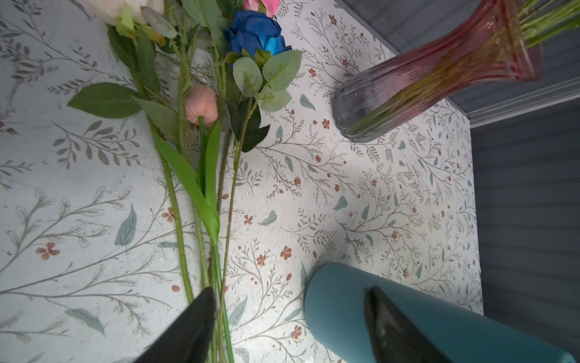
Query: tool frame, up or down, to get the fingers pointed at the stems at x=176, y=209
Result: down
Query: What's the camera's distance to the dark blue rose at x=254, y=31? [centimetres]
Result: approx. 20.8 cm
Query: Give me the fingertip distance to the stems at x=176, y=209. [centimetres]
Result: approx. 16.1 cm
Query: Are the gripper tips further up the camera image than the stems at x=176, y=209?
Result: no
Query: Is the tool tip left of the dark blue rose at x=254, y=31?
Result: no
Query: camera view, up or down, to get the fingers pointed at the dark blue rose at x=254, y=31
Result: up
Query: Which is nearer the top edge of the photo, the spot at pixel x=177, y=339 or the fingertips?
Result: the fingertips
